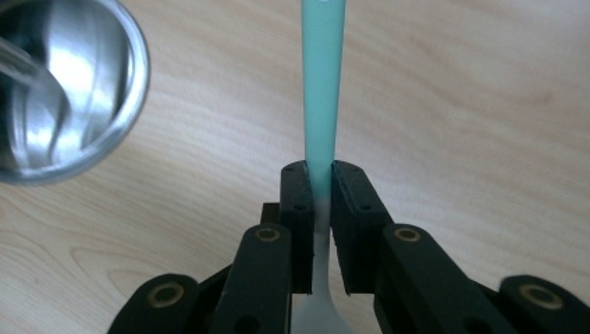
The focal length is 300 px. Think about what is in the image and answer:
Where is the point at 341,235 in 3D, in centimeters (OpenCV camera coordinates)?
(1.4, 2.0, 8.7)

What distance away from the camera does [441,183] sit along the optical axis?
18.9 centimetres

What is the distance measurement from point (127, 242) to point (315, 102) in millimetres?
166

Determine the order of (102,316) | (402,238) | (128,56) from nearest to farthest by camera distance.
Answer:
(402,238), (102,316), (128,56)

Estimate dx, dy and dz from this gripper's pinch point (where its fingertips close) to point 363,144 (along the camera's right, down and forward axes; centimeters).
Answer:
(3.6, -2.1, 8.2)

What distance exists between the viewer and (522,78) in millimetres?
199

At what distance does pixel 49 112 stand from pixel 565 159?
339 millimetres

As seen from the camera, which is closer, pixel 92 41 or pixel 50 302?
pixel 50 302

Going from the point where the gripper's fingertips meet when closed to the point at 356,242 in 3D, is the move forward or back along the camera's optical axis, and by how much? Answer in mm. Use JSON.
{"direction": "back", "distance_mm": 37}

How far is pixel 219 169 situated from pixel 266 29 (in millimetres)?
103

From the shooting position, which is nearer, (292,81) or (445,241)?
(445,241)

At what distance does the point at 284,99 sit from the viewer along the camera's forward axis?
0.202m

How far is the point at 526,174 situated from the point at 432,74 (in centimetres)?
8.7

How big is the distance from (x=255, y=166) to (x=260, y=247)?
131 mm

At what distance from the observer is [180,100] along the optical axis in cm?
20.4

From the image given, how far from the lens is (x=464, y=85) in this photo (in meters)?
0.200

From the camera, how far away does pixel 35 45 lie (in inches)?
8.31

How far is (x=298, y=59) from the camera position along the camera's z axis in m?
0.207

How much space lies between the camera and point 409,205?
0.187 meters

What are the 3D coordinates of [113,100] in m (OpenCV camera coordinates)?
(-0.123, -0.045, 0.204)

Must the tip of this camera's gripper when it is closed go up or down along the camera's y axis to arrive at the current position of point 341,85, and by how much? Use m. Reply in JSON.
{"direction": "up", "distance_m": 0.061}

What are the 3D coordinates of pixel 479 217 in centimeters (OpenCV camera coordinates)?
(11.4, 3.1, 18.5)

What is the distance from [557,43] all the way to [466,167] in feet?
0.356

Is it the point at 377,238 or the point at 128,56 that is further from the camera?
the point at 128,56

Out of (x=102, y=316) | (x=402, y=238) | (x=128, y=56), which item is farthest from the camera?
(x=128, y=56)

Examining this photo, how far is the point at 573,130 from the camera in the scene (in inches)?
7.57

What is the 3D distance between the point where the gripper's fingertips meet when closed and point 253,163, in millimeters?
90
